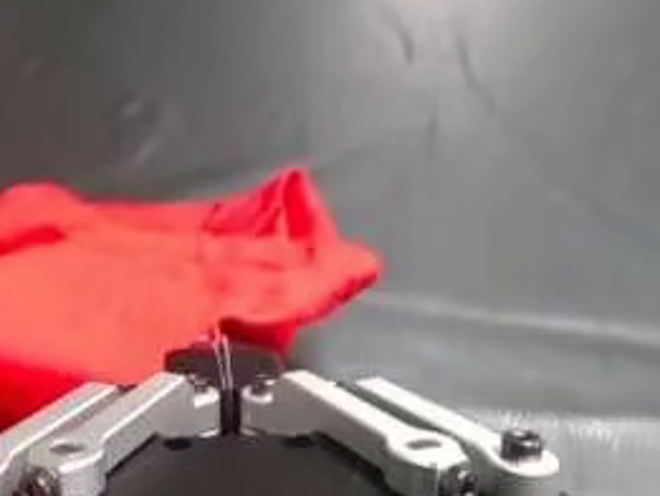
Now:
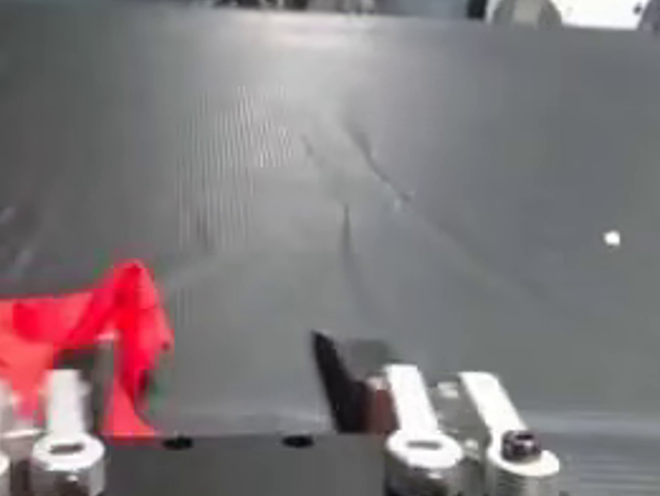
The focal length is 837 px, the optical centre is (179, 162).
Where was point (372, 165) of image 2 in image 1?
[468, 73]
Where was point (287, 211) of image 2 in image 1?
[380, 116]
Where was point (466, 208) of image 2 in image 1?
[550, 122]
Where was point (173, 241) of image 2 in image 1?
[274, 140]
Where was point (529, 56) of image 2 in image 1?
out of view
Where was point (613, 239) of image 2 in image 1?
out of view
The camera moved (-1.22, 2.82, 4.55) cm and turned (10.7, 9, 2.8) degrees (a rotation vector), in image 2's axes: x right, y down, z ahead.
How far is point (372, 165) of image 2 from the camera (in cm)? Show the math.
Same point in image 1: (468, 73)
Lens distortion: small
With the camera's turn undone = (468, 73) rotated by (-10.7, -9, -2.8) degrees = (326, 220)
Parallax in y = 220 - 165 = 55 px
Pixels from centre = 220 - 162 = 58 px
Depth = (focal length × move down - pixels from centre × move ahead) / parallax = (837 × 2.82 - 58 × 4.55) / 55 = (2360.34 - 263.9) / 55 = 2096.44 / 55 = 38.1 cm
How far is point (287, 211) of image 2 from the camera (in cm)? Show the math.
Same point in image 1: (380, 116)
Lens distortion: small
With the camera's turn undone = (380, 116) rotated by (-10.7, -9, -2.8) degrees = (247, 266)
Parallax in y = 266 - 211 = 55 px
Pixels from centre = 266 - 162 = 104 px
Depth = (focal length × move down - pixels from centre × move ahead) / parallax = (837 × 2.82 - 104 × 4.55) / 55 = (2360.34 - 473.2) / 55 = 1887.14 / 55 = 34.3 cm
